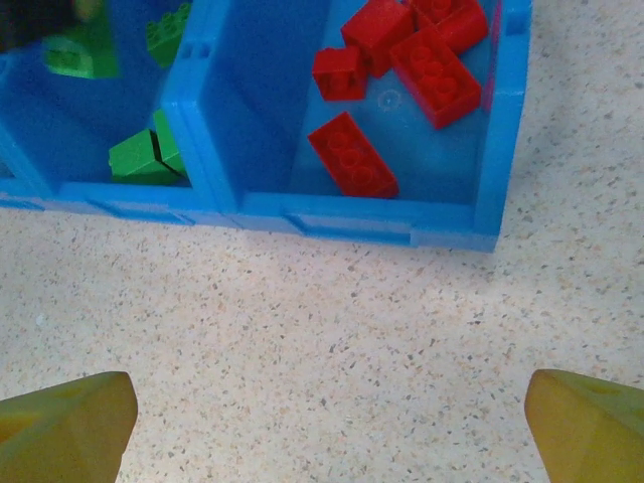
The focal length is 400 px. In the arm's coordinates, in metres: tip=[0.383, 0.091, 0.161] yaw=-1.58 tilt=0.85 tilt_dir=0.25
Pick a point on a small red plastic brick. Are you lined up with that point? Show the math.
Small red plastic brick: at (360, 173)
Where the gripper would land if lowered vertically: (399, 390)
Gap right in the picture ≈ -0.012 m
Gap up in the picture ≈ 0.128 m
Picture right, in the arm's axes = (cos(yaw), sin(yaw)) = (cos(-1.58), sin(-1.58)) = (-0.009, -1.000)
Picture up, in the arm's axes = (-sin(yaw), cos(yaw)) = (1.000, -0.009)
Move = gap right × picture right + gap up × picture up = -0.012 × (-0.009, -1.000) + 0.128 × (1.000, -0.009) = (0.128, 0.011) m
Target = tip + move = (0.383, 0.091) + (0.128, 0.011) = (0.511, 0.102) m
Distance to move = √(0.128² + 0.011²) = 0.128 m
Lined up (within 0.02 m)? 0.128 ≥ 0.02, so no
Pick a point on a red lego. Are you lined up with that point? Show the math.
Red lego: at (428, 67)
Where the gripper would land if lowered vertically: (399, 390)
Gap right in the picture ≈ 0.036 m
Gap up in the picture ≈ 0.197 m
Picture right, in the arm's axes = (cos(yaw), sin(yaw)) = (cos(-1.58), sin(-1.58)) = (-0.009, -1.000)
Picture up, in the arm's axes = (-sin(yaw), cos(yaw)) = (1.000, -0.009)
Move = gap right × picture right + gap up × picture up = 0.036 × (-0.009, -1.000) + 0.197 × (1.000, -0.009) = (0.197, -0.038) m
Target = tip + move = (0.383, 0.091) + (0.197, -0.038) = (0.580, 0.053) m
Distance to move = √(0.197² + (-0.038)²) = 0.201 m
Lined up (within 0.02 m)? 0.201 ≥ 0.02, so no
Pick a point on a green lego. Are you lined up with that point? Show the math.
Green lego: at (164, 35)
Where the gripper would land if lowered vertically: (399, 390)
Gap right in the picture ≈ -0.160 m
Gap up in the picture ≈ 0.264 m
Picture right, in the arm's axes = (cos(yaw), sin(yaw)) = (cos(-1.58), sin(-1.58)) = (-0.009, -1.000)
Picture up, in the arm's axes = (-sin(yaw), cos(yaw)) = (1.000, -0.009)
Move = gap right × picture right + gap up × picture up = -0.160 × (-0.009, -1.000) + 0.264 × (1.000, -0.009) = (0.265, 0.158) m
Target = tip + move = (0.383, 0.091) + (0.265, 0.158) = (0.648, 0.249) m
Distance to move = √(0.265² + 0.158²) = 0.309 m
Lined up (within 0.02 m)? 0.309 ≥ 0.02, so no
